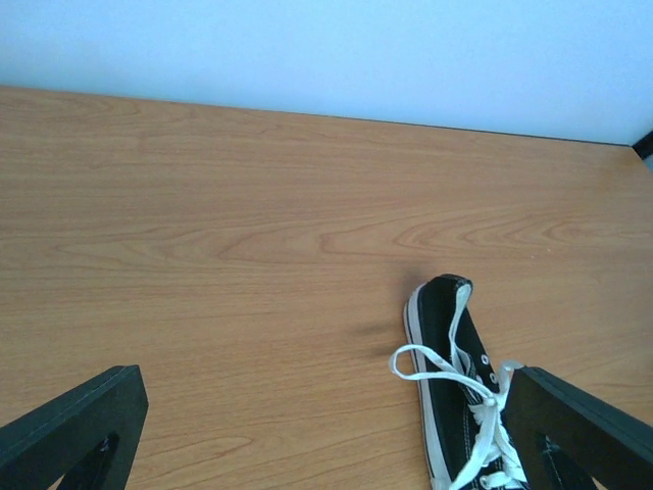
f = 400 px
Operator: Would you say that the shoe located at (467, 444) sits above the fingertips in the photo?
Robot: no
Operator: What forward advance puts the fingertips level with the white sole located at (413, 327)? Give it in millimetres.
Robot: 246
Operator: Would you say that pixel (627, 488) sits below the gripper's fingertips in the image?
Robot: yes
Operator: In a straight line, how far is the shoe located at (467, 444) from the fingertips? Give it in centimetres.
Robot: 29.6
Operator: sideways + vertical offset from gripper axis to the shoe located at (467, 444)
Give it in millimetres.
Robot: right by 120 and down by 218
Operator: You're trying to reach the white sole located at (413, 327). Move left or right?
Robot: right
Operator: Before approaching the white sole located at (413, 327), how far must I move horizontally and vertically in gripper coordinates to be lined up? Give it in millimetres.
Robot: right by 85 and down by 160
